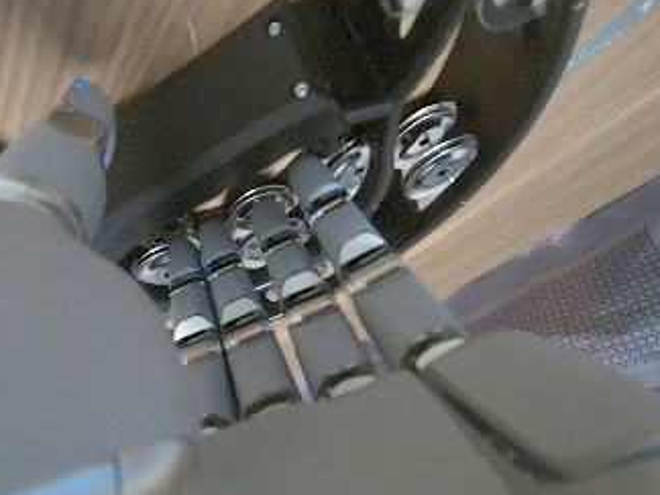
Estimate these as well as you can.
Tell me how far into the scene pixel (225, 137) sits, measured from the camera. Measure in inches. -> 5.2 in.
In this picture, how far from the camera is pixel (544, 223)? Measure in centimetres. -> 46.8 cm.
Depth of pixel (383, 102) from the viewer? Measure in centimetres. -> 14.0 cm.
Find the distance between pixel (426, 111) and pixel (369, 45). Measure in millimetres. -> 79 mm.
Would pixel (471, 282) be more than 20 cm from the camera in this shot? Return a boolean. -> True
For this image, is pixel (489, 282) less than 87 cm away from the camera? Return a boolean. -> True
